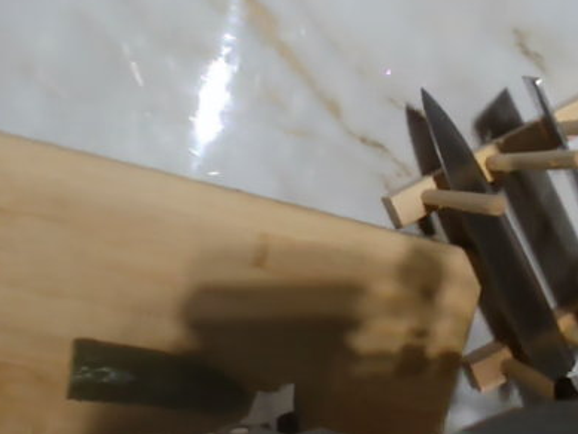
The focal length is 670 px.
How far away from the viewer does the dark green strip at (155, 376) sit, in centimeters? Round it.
The dark green strip at (155, 376) sits about 35 cm away.
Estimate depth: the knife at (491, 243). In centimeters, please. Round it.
37 cm.
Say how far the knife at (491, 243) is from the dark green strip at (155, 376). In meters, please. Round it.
It's about 0.20 m.
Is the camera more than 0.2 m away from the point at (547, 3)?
yes
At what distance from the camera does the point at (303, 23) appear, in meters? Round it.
Maybe 0.39 m.
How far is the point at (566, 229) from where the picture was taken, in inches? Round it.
About 16 in from the camera.
